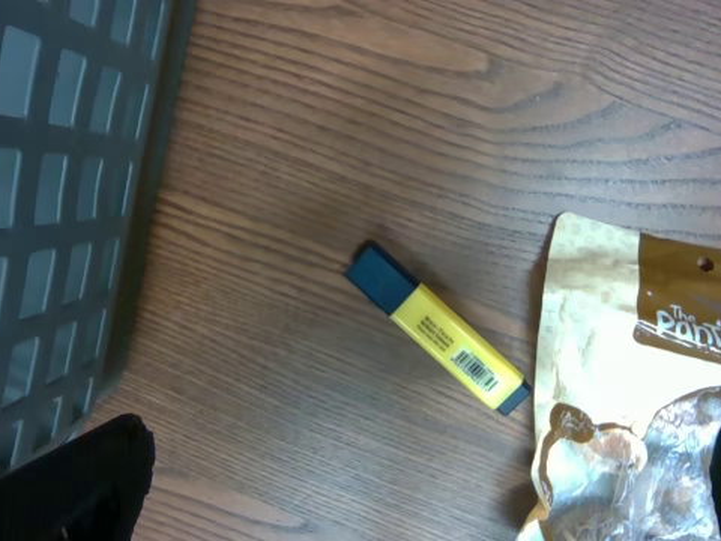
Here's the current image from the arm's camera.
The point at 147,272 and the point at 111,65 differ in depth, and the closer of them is the point at 111,65.
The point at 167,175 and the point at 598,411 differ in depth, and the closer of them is the point at 598,411.
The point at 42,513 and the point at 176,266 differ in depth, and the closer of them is the point at 42,513.
